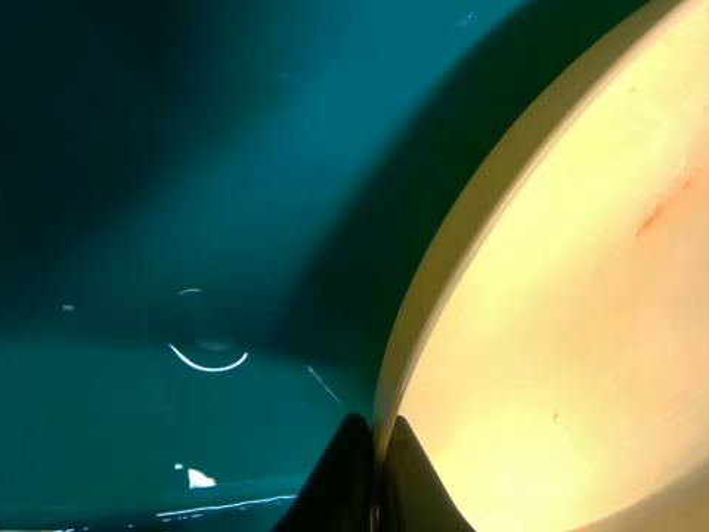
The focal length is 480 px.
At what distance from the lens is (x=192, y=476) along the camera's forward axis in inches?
4.46

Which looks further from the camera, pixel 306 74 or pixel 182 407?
pixel 182 407

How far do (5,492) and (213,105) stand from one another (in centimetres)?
9.1

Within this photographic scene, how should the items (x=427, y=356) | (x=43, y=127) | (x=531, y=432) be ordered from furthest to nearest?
(x=531, y=432)
(x=427, y=356)
(x=43, y=127)

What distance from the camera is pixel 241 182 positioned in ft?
0.28

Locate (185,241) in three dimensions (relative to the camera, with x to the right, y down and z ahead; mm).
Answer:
(-30, -4, 86)

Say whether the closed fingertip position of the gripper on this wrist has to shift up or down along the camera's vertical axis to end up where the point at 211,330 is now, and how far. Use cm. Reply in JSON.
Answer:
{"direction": "up", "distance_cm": 2.1}

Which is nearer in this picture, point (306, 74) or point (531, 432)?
point (306, 74)

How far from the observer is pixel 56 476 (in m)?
0.10

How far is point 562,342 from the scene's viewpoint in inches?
4.21

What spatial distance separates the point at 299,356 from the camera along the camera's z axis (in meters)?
0.10

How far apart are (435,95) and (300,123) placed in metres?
0.02

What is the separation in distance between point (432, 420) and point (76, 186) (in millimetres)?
79

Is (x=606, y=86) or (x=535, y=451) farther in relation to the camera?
(x=535, y=451)

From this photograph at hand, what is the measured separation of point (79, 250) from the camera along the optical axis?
0.08 meters

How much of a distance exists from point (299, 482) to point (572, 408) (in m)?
0.07

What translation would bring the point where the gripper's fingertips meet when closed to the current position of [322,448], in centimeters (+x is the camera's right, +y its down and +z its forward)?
(-1.1, 1.2, 2.7)

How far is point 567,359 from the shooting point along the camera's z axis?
110mm

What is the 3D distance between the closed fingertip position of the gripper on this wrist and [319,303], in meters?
0.03

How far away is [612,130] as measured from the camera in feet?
0.28

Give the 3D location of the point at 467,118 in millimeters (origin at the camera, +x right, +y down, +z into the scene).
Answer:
(20, -26, 85)

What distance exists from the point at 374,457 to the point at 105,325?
0.05 meters

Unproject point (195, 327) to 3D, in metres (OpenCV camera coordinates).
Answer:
(-0.031, 0.012, 0.096)

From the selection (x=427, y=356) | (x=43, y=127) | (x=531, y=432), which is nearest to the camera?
(x=43, y=127)

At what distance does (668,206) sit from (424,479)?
8.0 cm

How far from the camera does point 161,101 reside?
0.07m

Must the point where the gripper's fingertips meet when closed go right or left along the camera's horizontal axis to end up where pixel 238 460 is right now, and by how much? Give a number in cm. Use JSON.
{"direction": "left", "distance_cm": 3.1}
